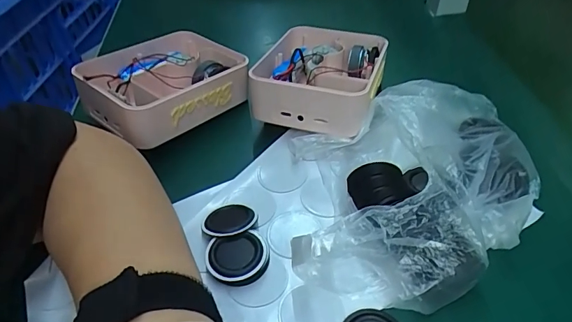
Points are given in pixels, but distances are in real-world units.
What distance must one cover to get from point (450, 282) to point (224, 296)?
132 millimetres

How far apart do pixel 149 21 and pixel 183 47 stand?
1.609 feet

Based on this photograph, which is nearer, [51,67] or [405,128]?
[405,128]

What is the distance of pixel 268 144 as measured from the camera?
1.116 ft

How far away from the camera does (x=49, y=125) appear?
260 millimetres

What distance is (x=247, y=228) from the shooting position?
27.9 cm

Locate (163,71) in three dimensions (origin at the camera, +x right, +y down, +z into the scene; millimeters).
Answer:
(-100, -74, 345)

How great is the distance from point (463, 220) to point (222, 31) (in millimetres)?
592

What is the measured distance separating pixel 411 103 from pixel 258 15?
16.71 inches

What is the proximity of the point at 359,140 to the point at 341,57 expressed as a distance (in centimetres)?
8.0

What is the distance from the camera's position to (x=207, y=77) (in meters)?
0.346

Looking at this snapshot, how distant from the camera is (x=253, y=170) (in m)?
0.326

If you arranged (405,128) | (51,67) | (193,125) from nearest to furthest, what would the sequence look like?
(405,128), (193,125), (51,67)

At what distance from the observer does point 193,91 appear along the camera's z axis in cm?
33.0

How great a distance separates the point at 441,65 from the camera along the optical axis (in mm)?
591

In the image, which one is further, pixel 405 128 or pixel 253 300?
pixel 405 128

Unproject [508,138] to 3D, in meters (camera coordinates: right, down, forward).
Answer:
(0.160, -0.016, 0.299)

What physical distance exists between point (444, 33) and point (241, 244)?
16.10 inches

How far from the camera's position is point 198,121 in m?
0.355

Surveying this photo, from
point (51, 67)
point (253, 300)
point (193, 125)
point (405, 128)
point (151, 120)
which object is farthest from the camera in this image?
point (51, 67)

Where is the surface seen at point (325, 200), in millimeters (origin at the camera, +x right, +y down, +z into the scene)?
(29, 29, 306)

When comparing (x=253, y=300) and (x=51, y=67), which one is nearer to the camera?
(x=253, y=300)

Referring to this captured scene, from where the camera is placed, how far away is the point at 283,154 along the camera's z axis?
1.117 feet
